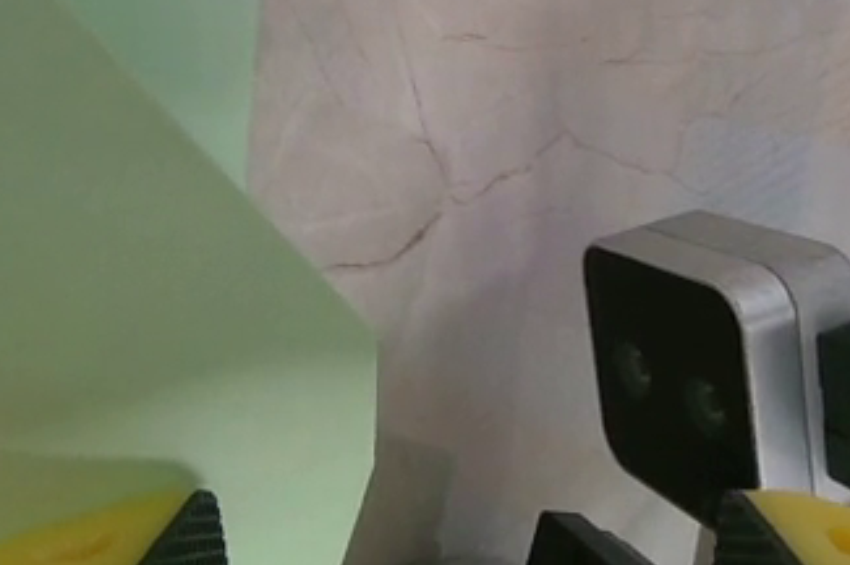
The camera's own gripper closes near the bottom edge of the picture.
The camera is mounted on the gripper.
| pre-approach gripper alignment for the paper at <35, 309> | 0.035 m left, 0.025 m up |
